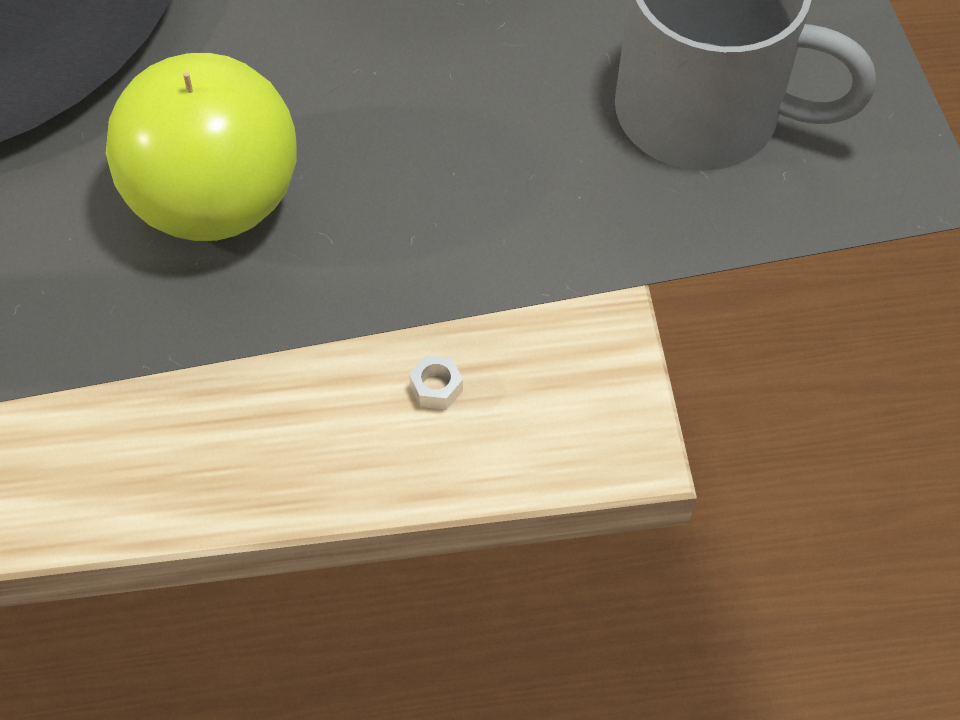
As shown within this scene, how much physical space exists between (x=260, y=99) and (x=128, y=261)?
0.097 meters

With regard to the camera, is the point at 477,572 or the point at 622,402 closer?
the point at 622,402

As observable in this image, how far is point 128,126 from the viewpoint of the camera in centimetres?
63.7

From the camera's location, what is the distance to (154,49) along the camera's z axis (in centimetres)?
74.3

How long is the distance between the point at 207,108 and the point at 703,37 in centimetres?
24.7

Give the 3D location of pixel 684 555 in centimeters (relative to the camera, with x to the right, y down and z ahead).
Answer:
(20.7, 19.8, 158.7)

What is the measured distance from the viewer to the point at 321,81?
0.735 metres

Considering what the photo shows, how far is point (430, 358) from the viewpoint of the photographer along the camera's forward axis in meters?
0.648

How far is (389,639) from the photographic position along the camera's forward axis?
153.7cm

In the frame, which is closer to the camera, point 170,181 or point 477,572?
point 170,181

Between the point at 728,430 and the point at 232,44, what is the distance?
101.7cm

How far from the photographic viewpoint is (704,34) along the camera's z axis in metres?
0.740

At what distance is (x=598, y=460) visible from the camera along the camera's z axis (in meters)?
0.637

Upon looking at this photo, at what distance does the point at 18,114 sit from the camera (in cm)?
70.4

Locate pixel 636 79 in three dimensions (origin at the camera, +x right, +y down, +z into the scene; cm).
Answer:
(6.9, -12.3, 68.7)

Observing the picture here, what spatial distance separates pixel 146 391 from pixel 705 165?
0.877ft
